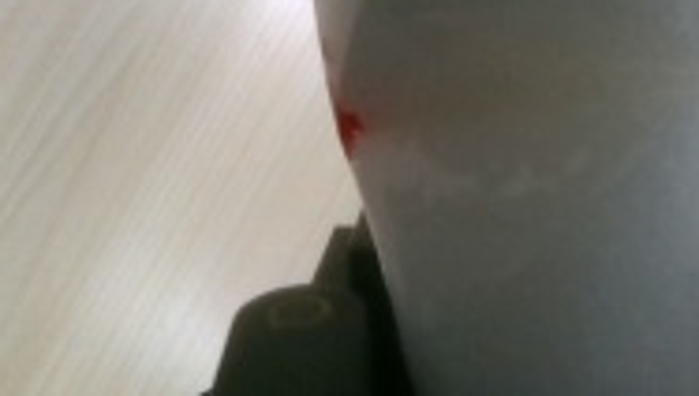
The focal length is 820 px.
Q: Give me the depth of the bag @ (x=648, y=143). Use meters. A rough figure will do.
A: ~0.06 meters
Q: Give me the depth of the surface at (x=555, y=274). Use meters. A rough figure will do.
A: ~0.06 meters
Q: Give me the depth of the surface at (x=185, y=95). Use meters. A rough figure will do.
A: ~0.26 meters
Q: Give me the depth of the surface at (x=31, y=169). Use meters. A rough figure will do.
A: ~0.23 meters
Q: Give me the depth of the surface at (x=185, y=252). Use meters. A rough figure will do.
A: ~0.31 meters
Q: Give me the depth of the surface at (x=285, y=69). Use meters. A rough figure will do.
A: ~0.30 meters
